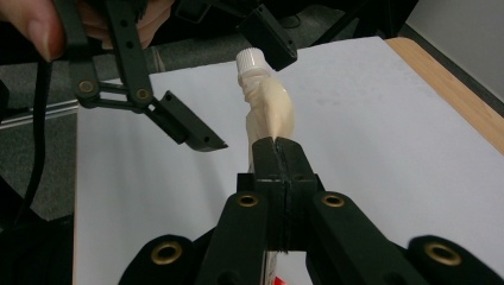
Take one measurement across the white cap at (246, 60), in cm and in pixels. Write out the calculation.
Actual size ~ 1.3 cm
Endpoints: (236, 62), (264, 59)
Apparent size = sqrt((264 - 236)**2 + (62 - 59)**2) = 28 px
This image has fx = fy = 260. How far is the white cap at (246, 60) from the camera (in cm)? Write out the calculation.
Depth = focal length * actual size / apparent size = 260 * 1.3 / 28 = 12.1 cm
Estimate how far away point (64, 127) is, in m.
1.130
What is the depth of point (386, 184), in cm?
29.6
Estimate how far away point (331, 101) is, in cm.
36.9
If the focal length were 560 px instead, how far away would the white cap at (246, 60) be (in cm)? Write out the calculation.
Depth = focal length * actual size / apparent size = 560 * 1.3 / 28 = 26.0 cm
